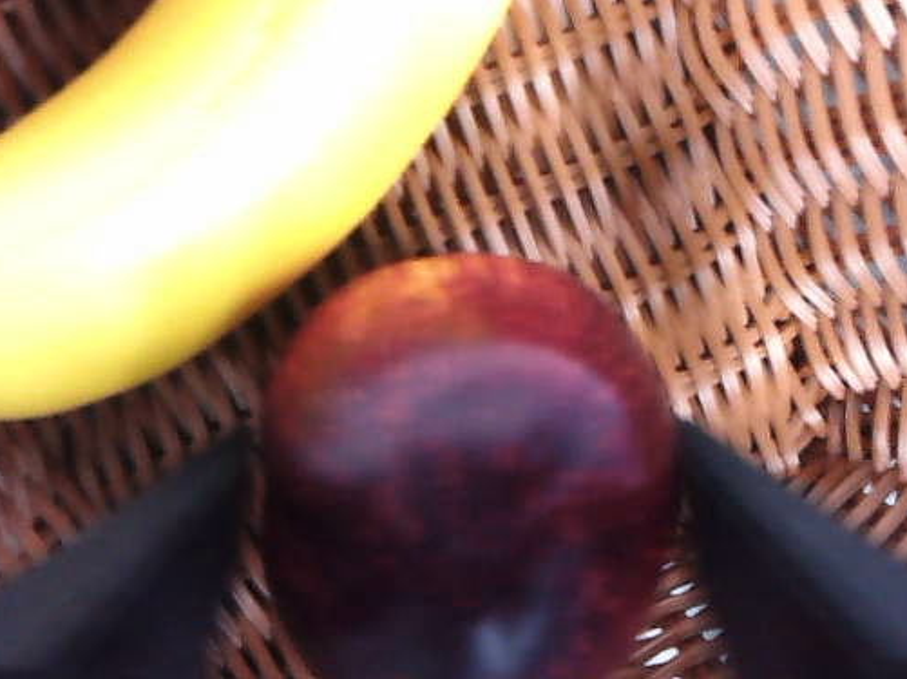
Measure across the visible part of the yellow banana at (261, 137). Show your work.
True size ≈ 3.9 cm
Edge pixels: (137, 22), (356, 225)
Size in the image = √((356 − 137)² + (225 − 22)²) = 299 px
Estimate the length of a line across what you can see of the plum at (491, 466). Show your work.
True size ≈ 4.9 cm
Edge pixels: (265, 466), (674, 466)
Size in the image = 674 − 265 = 409 px
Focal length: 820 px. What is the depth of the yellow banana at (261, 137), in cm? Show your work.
Distance = focal length × true size / size in the image = 820 × 3.9 / 299 = 10.7 cm
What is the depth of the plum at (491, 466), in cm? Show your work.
Distance = focal length × true size / size in the image = 820 × 4.9 / 409 = 9.8 cm
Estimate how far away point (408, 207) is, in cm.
15.0
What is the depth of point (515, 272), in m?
0.104
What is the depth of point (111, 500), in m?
0.144
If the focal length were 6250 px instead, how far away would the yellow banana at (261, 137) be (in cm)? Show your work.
Distance = focal length × true size / size in the image = 6250 × 3.9 / 299 = 81.5 cm
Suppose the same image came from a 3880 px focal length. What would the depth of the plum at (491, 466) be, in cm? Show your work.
Distance = focal length × true size / size in the image = 3880 × 4.9 / 409 = 46.5 cm
